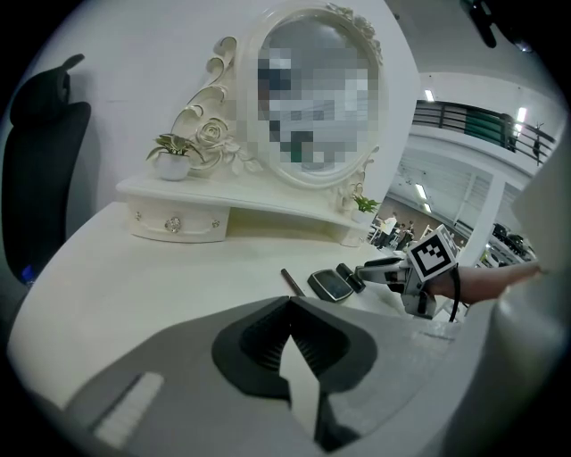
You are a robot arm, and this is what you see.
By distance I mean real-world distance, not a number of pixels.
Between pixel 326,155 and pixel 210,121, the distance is 14.3 inches.
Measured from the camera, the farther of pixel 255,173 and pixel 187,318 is pixel 255,173.
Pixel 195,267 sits 6.6 inches from the camera.
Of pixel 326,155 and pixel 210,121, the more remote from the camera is pixel 326,155.
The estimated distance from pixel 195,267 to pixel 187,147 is 7.2 inches.
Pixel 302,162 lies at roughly 15.1 inches from the camera.
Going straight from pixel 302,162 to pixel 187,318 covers 17.0 inches.
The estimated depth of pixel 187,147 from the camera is 6.4 inches.
